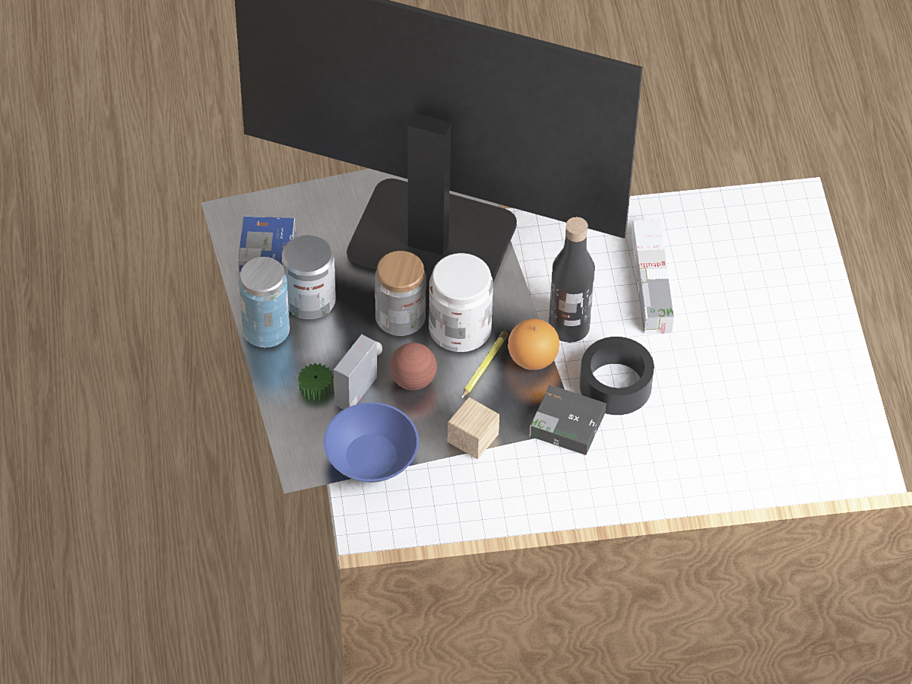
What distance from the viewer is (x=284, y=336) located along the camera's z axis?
4122 millimetres

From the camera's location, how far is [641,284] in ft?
13.64

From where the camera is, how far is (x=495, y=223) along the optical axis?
4.25m

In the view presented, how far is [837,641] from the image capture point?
13.140 feet

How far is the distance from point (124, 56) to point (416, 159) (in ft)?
5.55

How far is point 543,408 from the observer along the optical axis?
158.94 inches

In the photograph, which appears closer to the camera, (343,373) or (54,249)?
(343,373)

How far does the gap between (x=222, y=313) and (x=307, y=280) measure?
1193mm

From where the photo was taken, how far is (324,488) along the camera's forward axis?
5.03 metres

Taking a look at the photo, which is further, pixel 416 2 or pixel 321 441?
pixel 416 2

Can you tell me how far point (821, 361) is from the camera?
13.537ft

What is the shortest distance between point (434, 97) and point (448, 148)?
0.292 feet

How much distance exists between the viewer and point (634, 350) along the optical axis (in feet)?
13.38

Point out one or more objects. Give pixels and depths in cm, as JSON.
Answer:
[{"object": "ball", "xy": [413, 366], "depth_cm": 403.6}, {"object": "jar", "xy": [264, 302], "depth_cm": 403.3}]

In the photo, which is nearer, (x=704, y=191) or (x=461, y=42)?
(x=461, y=42)

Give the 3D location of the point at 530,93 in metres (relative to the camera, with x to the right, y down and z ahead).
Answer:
(0.100, -0.336, 3.911)

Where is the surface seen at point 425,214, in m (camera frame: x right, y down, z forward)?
(-0.043, -0.183, 4.153)

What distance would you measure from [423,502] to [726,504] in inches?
16.43
